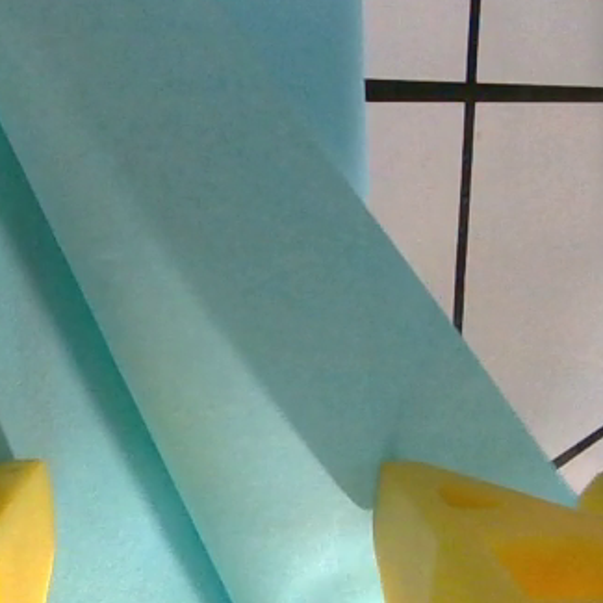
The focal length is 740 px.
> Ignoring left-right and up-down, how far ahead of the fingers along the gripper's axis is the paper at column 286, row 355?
0.8 cm
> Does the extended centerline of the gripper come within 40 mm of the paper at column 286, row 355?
yes
